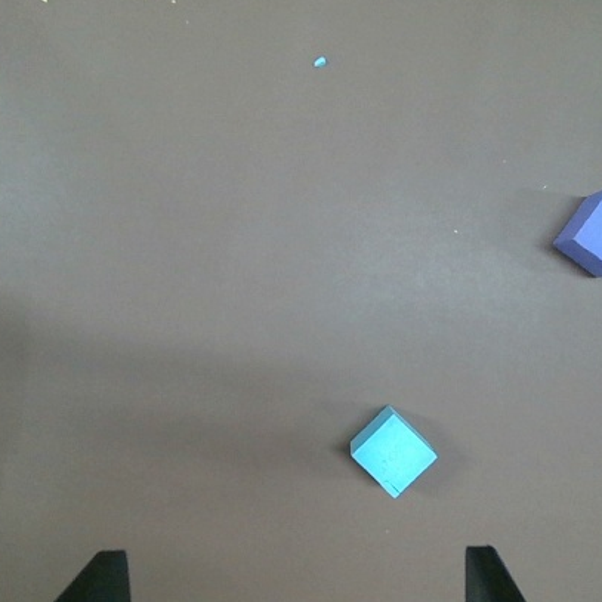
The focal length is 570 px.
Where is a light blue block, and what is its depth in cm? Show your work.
Position in the image: (389, 448)
Edge pixels: (366, 426), (417, 477)
Span in the image = sqrt((417 - 366)**2 + (477 - 426)**2) = 72 px
Actual span ~ 7.1 cm
Distance from the camera = focal length * actual span / span in the image = 570 * 7.1 / 72 = 56.2 cm
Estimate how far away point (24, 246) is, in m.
0.601
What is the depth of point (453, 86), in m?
0.585
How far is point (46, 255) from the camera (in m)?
0.602
